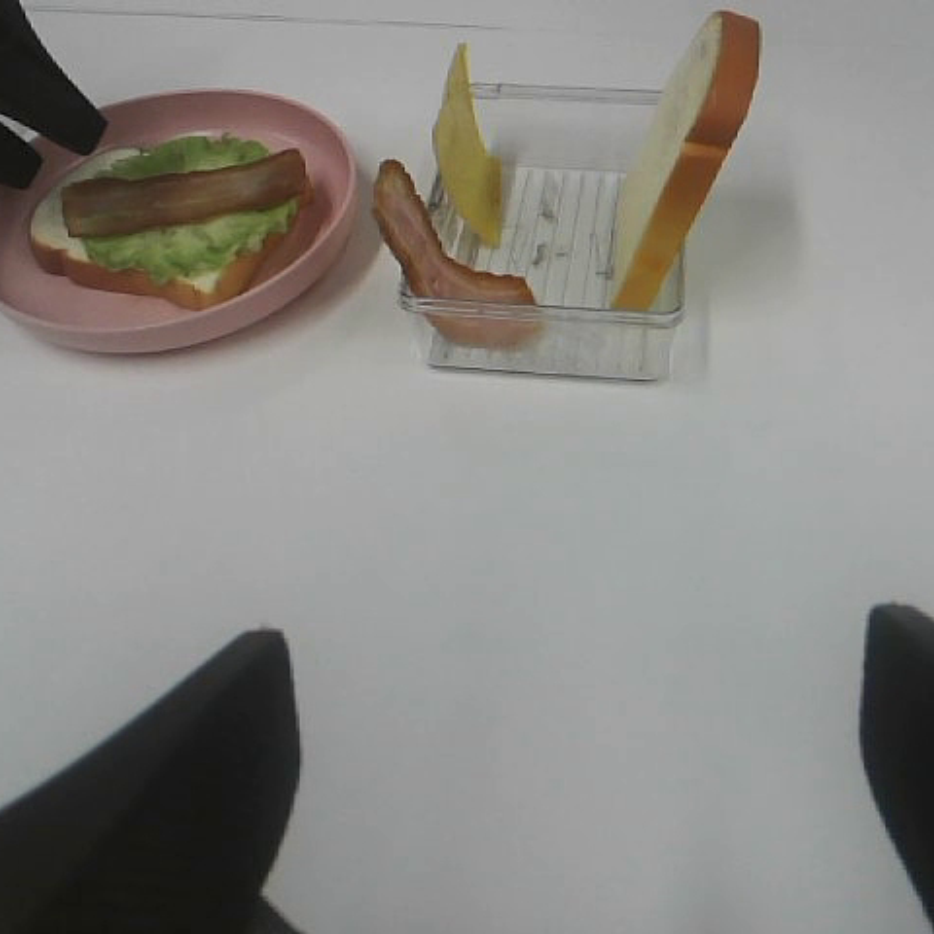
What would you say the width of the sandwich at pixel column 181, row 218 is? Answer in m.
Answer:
About 0.122 m.
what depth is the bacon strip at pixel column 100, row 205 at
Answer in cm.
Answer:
About 51.6 cm.
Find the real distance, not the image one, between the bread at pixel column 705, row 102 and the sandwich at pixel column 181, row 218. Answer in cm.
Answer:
About 28.2 cm.
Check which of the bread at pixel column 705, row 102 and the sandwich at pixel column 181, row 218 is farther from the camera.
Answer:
The sandwich.
